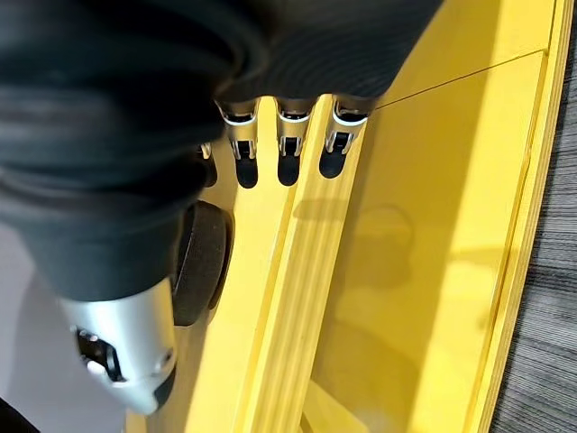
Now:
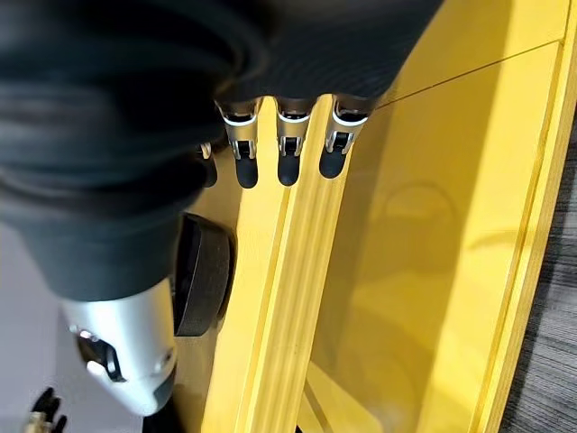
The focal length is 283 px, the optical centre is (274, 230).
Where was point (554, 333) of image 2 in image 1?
[535, 334]
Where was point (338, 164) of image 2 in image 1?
on the gripper
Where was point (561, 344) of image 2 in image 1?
[542, 344]
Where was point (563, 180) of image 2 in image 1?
[542, 187]
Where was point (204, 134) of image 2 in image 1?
on the gripper
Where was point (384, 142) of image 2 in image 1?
[374, 144]
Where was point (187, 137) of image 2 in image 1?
on the gripper
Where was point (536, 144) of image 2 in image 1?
[522, 145]
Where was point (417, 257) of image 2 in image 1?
[407, 256]
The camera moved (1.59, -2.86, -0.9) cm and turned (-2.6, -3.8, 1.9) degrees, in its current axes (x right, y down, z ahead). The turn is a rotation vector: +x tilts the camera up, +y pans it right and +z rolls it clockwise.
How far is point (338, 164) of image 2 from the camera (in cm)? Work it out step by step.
Same point in image 1: it moves with the camera, so can't triangulate
Estimated depth ~ 14.0 cm
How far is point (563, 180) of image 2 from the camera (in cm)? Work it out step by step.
Same point in image 1: (542, 187)
Lens distortion: small
Without the rotation = (542, 187) rotated by (2.6, 3.8, -1.9) degrees = (581, 160)
Parallax in y = 160 - 180 = -20 px
Pixels from centre = 160 - 230 = -70 px
Depth = (focal length * move down - pixels from centre * move ahead) / parallax = (283 * (-2.86) - (-70) * (-0.9)) / (-20) = (-809.38 - 63) / (-20) = -872.38 / (-20) = 43.6 cm
